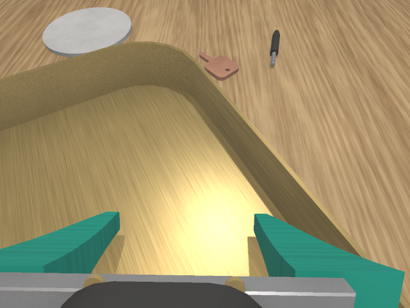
Find the distance between the key located at (219, 66) and the camera. -> Roughly 20.5 cm
how far is it the coaster located at (86, 31) to the key located at (219, 66) -> Roughly 15.5 cm
Distance of the plug located at (275, 46) from the lens? -> Roughly 21.5 cm
what is distance of pixel (33, 27) to the camera -> Roughly 25.3 cm
Which has the larger distance to the camera, the coaster located at (86, 31) or pixel (243, 146)? -> The coaster located at (86, 31)
quick q: pixel (31, 31) under 50 cm from the cam? -> Yes
What's the camera's distance to pixel (52, 133)? -> Roughly 16.6 cm
Out of pixel (405, 145) and pixel (52, 16), which one is the farther away? -> Pixel (52, 16)
